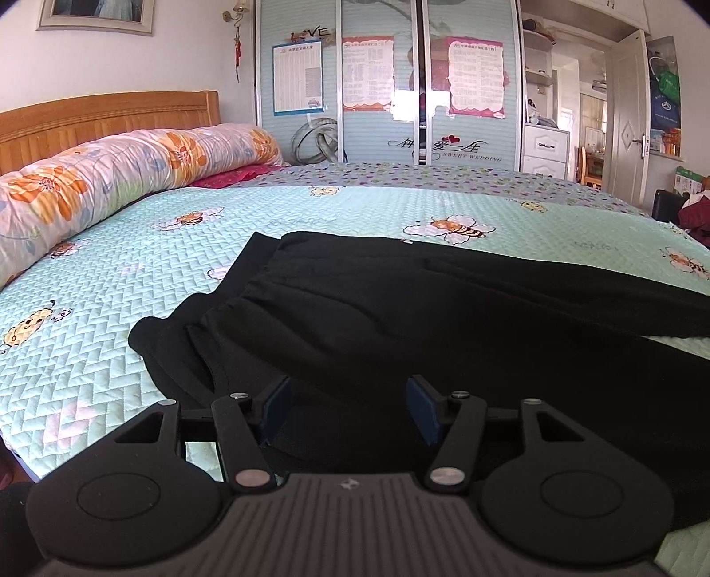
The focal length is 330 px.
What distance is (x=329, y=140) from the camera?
234.7 cm

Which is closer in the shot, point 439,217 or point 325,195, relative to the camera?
point 439,217

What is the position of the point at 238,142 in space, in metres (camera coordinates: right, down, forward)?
(-0.471, -0.677, 1.233)

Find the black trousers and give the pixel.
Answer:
(421,320)

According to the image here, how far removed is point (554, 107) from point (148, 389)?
3403mm

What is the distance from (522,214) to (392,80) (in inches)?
77.70

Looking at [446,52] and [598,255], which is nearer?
[598,255]

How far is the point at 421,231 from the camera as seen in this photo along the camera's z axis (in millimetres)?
540

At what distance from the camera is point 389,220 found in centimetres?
60.1

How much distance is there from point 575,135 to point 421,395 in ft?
15.55

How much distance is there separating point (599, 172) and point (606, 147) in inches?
48.90

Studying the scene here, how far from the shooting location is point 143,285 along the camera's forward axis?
38.4cm

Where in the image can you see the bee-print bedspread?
(111, 310)

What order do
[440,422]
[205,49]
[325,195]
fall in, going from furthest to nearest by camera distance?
1. [205,49]
2. [325,195]
3. [440,422]

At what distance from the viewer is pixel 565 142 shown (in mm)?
1881

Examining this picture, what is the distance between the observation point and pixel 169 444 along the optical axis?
0.226 ft

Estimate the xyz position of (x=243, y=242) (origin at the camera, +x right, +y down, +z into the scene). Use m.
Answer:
(-0.177, -0.098, 0.525)

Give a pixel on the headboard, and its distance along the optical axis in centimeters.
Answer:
(107, 120), 93.6 centimeters

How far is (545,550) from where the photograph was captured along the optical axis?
0.115 feet

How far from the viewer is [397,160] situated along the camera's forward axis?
233.4cm
